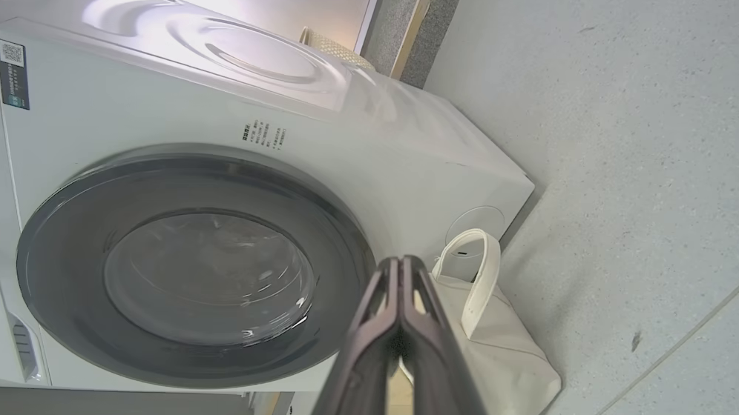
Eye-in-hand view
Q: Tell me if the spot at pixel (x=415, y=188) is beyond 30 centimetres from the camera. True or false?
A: True.
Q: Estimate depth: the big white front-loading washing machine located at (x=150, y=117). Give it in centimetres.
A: 42.5 centimetres.
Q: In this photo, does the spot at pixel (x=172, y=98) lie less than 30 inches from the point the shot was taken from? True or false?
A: True.
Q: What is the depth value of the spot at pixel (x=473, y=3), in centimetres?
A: 96.5 centimetres.
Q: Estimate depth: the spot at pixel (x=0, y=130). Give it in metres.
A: 0.401 metres.
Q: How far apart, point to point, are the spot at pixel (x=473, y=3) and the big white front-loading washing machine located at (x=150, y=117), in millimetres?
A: 872 millimetres.
